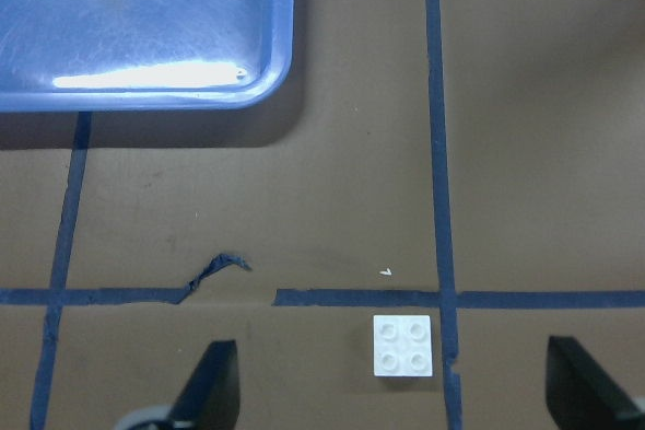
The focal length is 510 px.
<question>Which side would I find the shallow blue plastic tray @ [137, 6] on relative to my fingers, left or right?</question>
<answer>Left for the shallow blue plastic tray @ [137, 6].</answer>
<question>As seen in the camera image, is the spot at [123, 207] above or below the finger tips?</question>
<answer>The spot at [123, 207] appears above the finger tips in the camera image.</answer>
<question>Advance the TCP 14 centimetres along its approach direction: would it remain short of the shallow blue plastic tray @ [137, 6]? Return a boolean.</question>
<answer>true</answer>
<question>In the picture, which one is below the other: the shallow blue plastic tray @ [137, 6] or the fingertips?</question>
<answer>The fingertips appear below the shallow blue plastic tray @ [137, 6] in the picture.</answer>
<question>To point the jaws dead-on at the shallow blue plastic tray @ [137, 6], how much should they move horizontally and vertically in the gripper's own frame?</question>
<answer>It's 16.9 centimetres left and 15.1 centimetres up.</answer>
